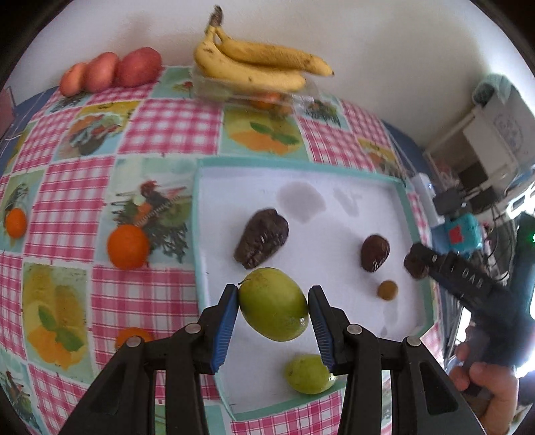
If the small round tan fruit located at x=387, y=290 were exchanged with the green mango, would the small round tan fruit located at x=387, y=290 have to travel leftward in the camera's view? yes
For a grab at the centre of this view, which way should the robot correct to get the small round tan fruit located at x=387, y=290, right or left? right
